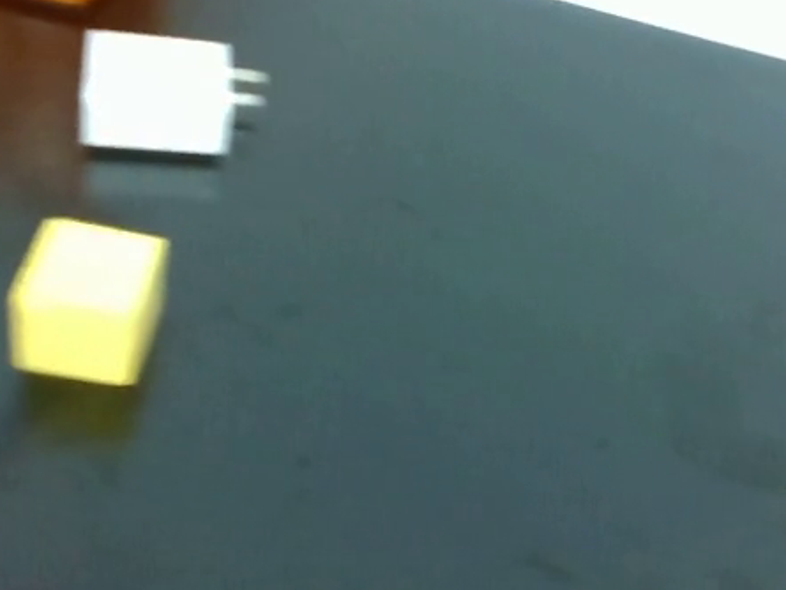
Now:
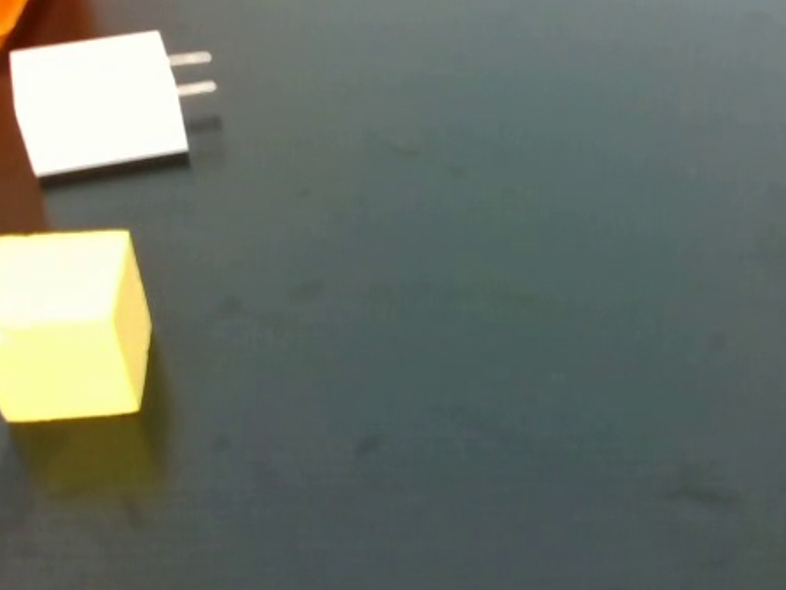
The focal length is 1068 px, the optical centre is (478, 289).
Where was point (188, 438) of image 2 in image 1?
[163, 421]
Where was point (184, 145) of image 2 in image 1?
[220, 150]
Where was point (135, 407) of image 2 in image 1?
[130, 382]
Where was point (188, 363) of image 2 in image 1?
[178, 353]
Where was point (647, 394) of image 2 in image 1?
[537, 483]
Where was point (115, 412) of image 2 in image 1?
[112, 382]
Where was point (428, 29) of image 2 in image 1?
[454, 89]
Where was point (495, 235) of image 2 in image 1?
[457, 306]
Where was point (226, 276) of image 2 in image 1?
[227, 282]
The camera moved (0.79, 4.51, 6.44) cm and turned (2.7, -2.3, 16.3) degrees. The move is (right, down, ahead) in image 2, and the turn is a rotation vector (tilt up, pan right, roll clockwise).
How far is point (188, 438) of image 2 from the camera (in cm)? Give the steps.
Match in image 1: (163, 421)
Lens distortion: small
With the camera's turn undone = (163, 421) rotated by (-2.7, 2.3, -16.3) degrees = (262, 547)
Shift in y = 547 - 438 = 109 px
Pixels from centre = 547 - 289 = 258 px
Depth = (focal length × move down - pixels from centre × move ahead) / shift = (1068 × 4.51 - 258 × 6.44) / 109 = (4816.68 - 1661.52) / 109 = 3155.16 / 109 = 28.9 cm
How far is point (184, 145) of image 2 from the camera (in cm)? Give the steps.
Match in image 1: (220, 150)
Lens distortion: small
With the camera's turn undone = (220, 150) rotated by (-2.7, 2.3, -16.3) degrees = (244, 272)
Shift in y = 272 - 145 = 127 px
Pixels from centre = 272 - 289 = -17 px
Depth = (focal length × move down - pixels from centre × move ahead) / shift = (1068 × 4.51 - (-17) × 6.44) / 127 = (4816.68 - (-109.48)) / 127 = 4926.16 / 127 = 38.8 cm
